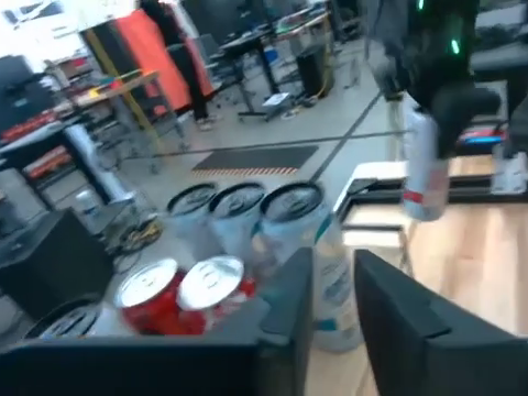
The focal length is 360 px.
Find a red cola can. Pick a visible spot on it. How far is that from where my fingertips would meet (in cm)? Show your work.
Where the fingertips would meet: at (334, 263), depth ≈ 11.0 cm
Red cola can: at (216, 289), depth ≈ 26.2 cm
Ahead = object depth − fingertip depth = 26.2 − 11.0 = 15.2 cm
Right of the fingertips ≈ -7.3 cm
Down from the fingertips ≈ 4.6 cm
Total distance = √(ahead² + right² + down²) = √(15.2² + (-7.3)² + 4.6²) = 17.5 cm
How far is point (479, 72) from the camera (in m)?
0.87
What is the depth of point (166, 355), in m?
0.03
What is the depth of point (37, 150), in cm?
270.1
